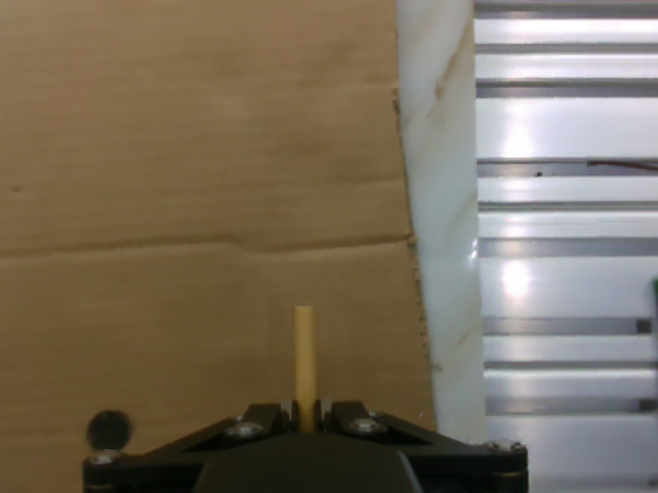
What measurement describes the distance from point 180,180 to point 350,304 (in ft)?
0.33

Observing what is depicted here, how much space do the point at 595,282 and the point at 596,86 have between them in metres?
0.10

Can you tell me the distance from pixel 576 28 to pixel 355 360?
19.7 centimetres

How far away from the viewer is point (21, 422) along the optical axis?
0.971 feet

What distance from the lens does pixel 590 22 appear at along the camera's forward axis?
1.016 ft

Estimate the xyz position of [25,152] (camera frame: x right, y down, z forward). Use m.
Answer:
(-0.146, -0.045, 0.295)

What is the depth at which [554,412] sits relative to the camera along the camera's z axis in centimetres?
31.0

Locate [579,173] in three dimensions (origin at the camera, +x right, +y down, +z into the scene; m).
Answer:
(0.124, -0.036, 0.311)

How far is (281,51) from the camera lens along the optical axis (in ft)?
0.97

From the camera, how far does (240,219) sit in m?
0.30

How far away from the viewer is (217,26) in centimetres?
29.6

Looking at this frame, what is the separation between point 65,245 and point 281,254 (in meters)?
0.10

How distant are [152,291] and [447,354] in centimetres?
14.6

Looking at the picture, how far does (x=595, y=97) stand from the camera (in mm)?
310

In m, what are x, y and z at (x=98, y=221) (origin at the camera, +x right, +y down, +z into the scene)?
(-0.111, -0.012, 0.296)

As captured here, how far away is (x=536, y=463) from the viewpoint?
0.31 meters

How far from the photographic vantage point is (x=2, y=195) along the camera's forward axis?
295 mm

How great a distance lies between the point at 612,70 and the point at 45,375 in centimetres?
31.4
